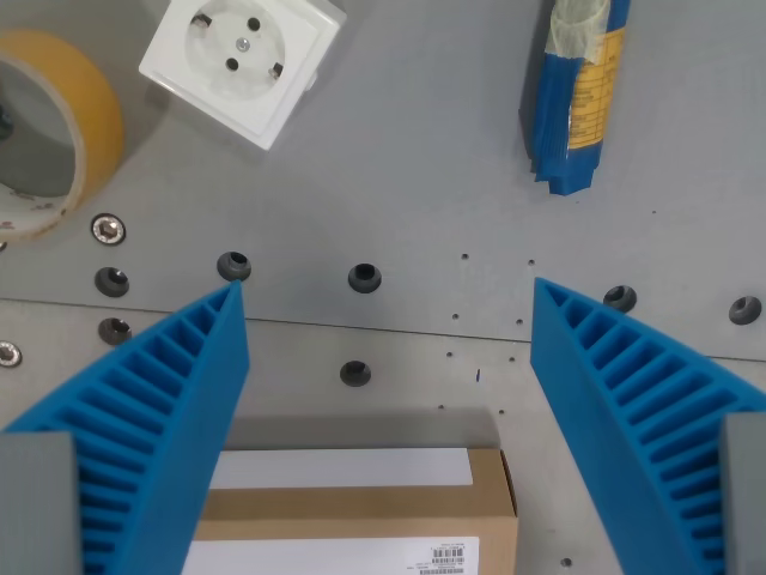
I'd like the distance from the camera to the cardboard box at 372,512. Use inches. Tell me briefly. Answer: That's 15 inches.
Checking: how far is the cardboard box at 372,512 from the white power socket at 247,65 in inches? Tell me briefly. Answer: Close to 9 inches.
